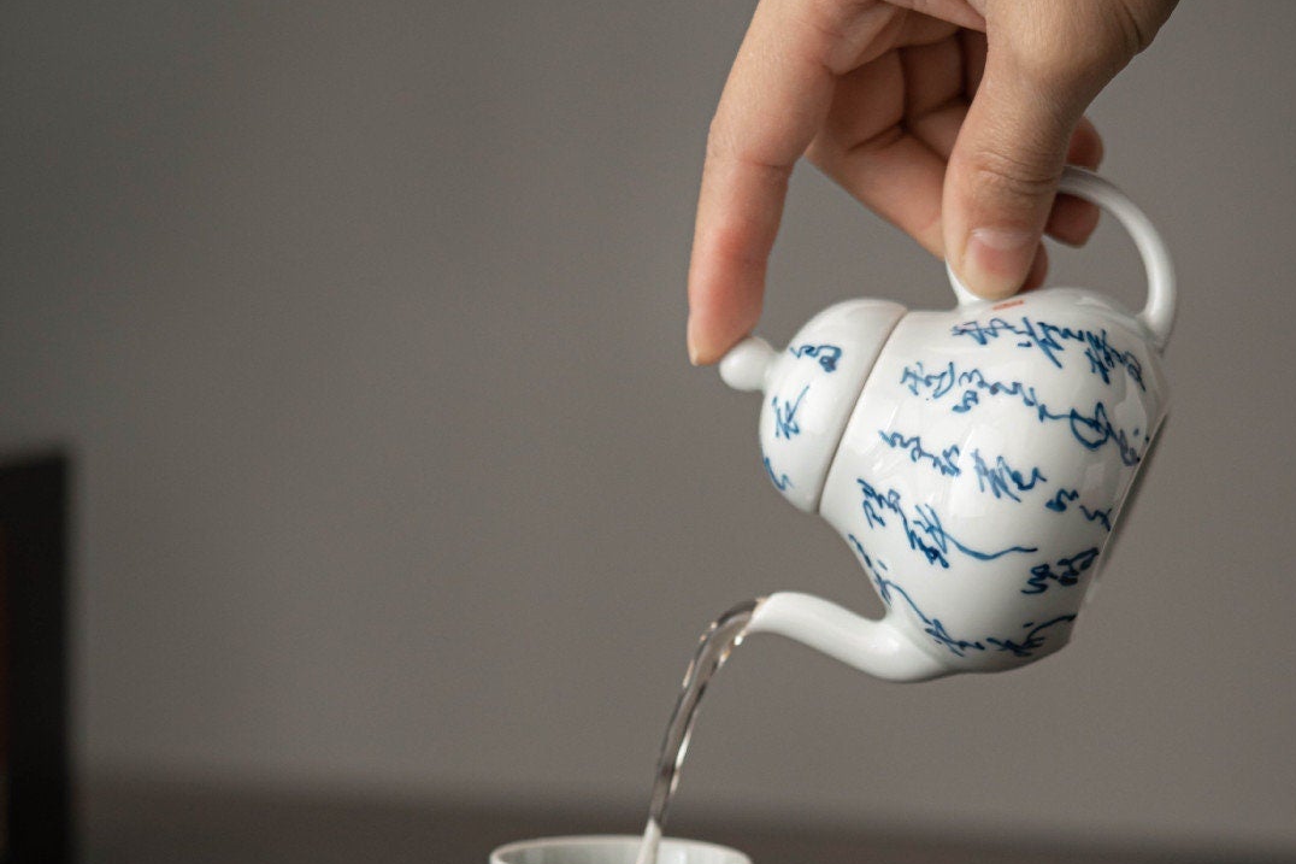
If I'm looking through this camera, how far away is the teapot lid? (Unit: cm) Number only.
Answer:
68.5
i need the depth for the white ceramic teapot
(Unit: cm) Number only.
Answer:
66.3
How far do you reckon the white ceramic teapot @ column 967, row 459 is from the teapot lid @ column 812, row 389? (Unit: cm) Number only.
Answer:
3.7
